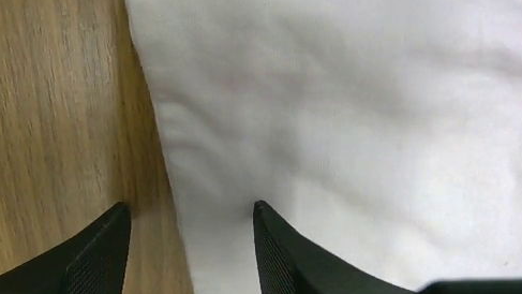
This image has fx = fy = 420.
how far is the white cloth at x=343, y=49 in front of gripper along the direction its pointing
2.5 cm
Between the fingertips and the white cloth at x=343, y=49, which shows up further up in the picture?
the white cloth at x=343, y=49
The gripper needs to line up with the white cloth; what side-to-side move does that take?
right 4.8 cm
